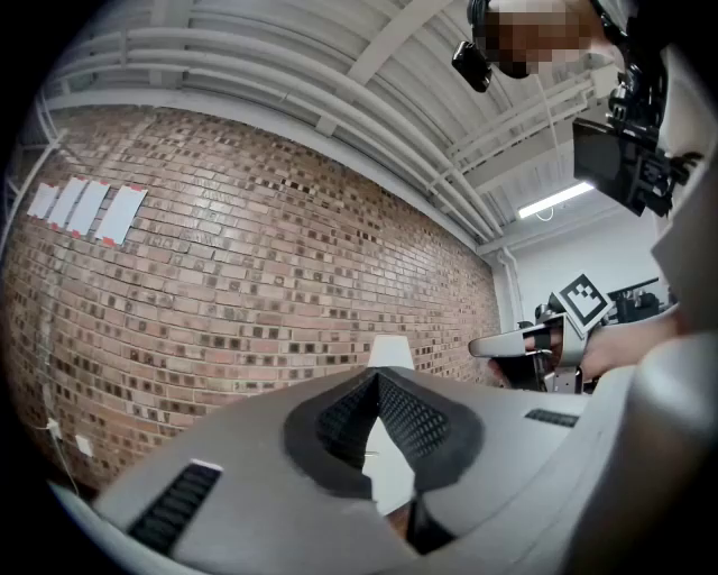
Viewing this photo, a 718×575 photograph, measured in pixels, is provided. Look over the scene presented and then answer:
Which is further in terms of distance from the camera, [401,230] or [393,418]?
[401,230]

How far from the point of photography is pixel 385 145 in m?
1.248

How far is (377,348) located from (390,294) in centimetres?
48.6

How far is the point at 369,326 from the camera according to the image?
964mm

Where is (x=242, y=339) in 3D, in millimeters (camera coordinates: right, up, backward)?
(-512, -237, -592)

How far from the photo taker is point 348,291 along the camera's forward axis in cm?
94.1

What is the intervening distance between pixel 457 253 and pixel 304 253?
5.909 ft

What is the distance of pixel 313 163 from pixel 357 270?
813mm

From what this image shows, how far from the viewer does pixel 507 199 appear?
1.894 meters

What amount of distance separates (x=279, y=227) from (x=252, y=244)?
16.5cm

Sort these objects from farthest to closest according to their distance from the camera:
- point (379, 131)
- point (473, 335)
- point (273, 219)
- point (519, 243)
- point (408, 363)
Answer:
1. point (519, 243)
2. point (473, 335)
3. point (379, 131)
4. point (273, 219)
5. point (408, 363)

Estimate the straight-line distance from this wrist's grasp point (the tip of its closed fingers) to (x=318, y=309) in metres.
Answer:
0.753

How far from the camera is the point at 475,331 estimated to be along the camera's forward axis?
5.752 ft

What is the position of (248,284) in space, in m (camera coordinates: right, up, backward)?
(-0.515, -0.008, -0.654)

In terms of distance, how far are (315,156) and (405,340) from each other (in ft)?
4.321

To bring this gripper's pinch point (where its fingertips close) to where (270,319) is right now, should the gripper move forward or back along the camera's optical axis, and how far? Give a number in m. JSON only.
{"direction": "forward", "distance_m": 0.569}

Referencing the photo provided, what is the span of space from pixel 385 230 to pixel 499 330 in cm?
268.6

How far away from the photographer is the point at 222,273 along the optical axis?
1.959 feet

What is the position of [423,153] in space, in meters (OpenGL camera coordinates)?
(0.583, 1.323, -1.431)

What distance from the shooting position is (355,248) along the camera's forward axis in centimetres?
104.0

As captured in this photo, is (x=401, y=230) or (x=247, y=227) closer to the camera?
(x=247, y=227)

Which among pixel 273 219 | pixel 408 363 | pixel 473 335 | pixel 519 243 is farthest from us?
pixel 519 243

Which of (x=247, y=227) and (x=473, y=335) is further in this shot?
(x=473, y=335)

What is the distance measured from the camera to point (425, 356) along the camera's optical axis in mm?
1176

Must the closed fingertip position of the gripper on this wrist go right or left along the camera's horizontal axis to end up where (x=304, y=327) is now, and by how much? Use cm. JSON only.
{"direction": "left", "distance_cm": 29.8}

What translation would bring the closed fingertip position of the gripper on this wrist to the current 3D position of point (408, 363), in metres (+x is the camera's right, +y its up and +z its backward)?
(0.168, -0.279, -0.538)

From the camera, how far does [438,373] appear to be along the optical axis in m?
1.214
